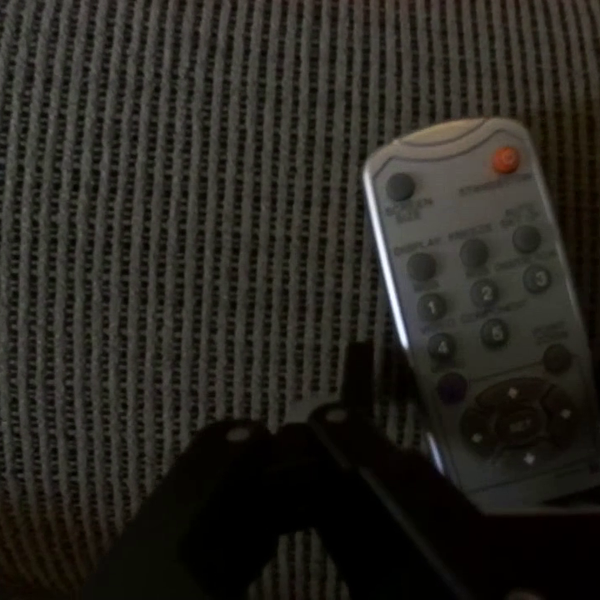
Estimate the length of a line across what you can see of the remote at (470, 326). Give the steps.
Actual size ~ 4.8 cm
Endpoints: (401, 345), (576, 299)
Size in the image = sqrt((576 - 401)**2 + (345 - 299)**2) = 181 px
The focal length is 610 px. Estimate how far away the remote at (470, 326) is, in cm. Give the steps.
Distance from the camera = focal length * actual size / size in the image = 610 * 4.8 / 181 = 16.2 cm
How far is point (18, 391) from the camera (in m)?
0.17
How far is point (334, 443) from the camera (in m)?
0.11
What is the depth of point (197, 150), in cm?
17.4
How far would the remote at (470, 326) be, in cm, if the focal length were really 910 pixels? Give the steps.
Distance from the camera = focal length * actual size / size in the image = 910 * 4.8 / 181 = 24.1 cm
